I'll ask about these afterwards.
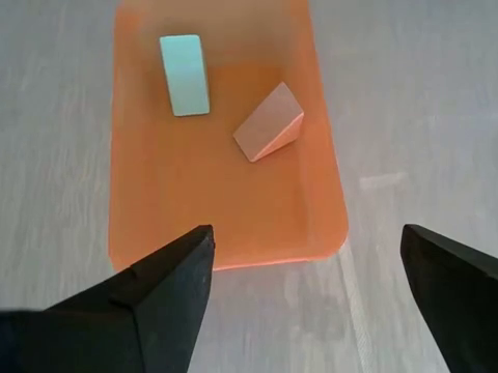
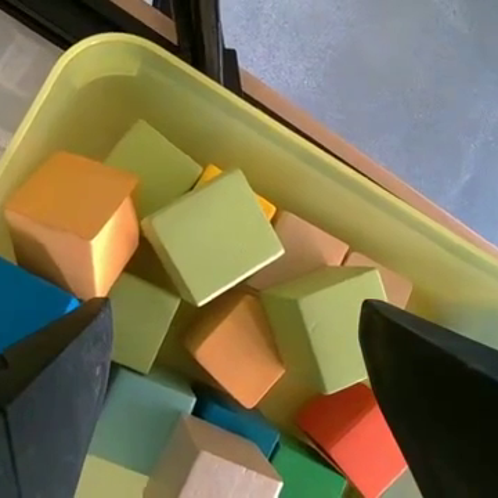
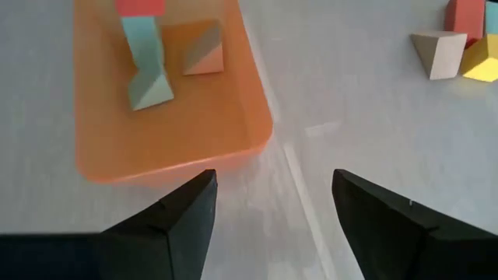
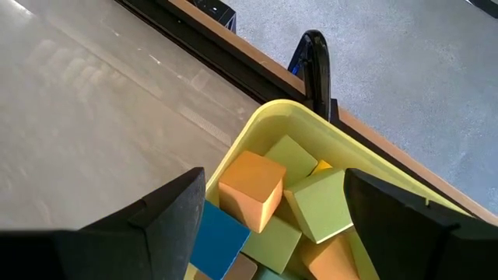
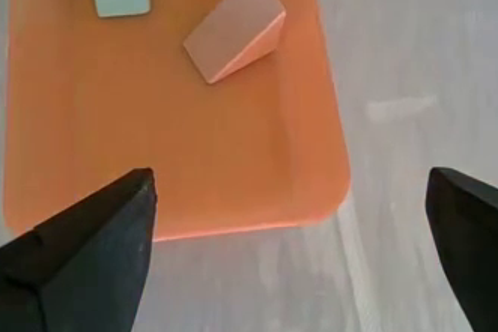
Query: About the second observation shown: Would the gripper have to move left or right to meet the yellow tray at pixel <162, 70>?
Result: left
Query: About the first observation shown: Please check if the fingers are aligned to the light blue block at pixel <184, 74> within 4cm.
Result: nope
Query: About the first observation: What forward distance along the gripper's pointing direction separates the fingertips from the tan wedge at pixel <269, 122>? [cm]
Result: 15cm
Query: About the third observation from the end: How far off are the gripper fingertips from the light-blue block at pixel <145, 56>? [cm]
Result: 20cm
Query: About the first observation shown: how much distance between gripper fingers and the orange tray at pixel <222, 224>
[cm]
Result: 14cm
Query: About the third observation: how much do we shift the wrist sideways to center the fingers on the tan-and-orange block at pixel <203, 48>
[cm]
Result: left by 5cm
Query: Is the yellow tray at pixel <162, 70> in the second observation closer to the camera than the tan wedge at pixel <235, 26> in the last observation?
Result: yep
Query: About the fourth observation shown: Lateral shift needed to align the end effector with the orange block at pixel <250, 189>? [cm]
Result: left by 1cm
